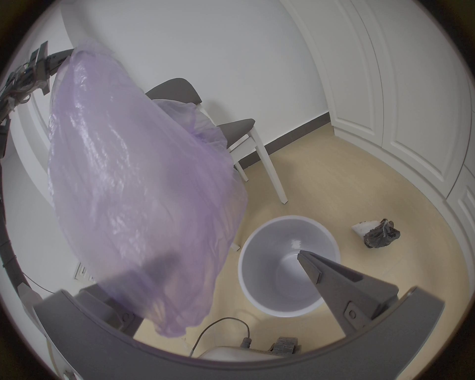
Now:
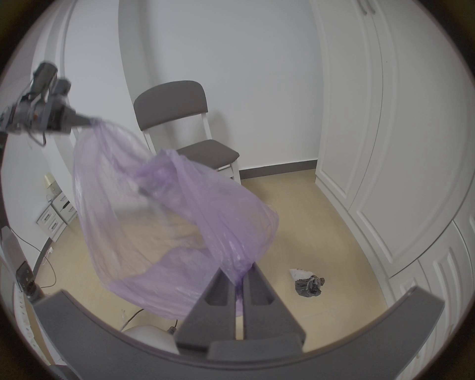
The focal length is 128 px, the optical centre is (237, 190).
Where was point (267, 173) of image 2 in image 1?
[284, 144]
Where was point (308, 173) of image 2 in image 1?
[324, 128]
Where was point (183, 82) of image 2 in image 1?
[167, 82]
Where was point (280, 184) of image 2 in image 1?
[302, 149]
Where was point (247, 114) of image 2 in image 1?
[241, 91]
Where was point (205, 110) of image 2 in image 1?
[199, 101]
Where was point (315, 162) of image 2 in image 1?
[328, 114]
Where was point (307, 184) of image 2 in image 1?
[328, 140]
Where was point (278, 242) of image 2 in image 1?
[327, 204]
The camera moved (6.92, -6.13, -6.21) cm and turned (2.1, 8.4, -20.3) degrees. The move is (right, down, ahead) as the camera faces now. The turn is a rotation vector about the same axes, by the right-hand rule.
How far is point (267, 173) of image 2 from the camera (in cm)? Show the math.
Same point in image 1: (284, 144)
Lens distortion: small
With the camera's turn undone = (284, 144) rotated by (-2.1, -8.4, 20.3) degrees = (275, 166)
Shift in x = 275 − 267 = 8 px, too small to triangulate
Estimated depth ≈ 109.5 cm
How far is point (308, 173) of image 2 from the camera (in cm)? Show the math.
Same point in image 1: (324, 128)
Lens distortion: too large to triangulate
Estimated depth ≈ 104.5 cm
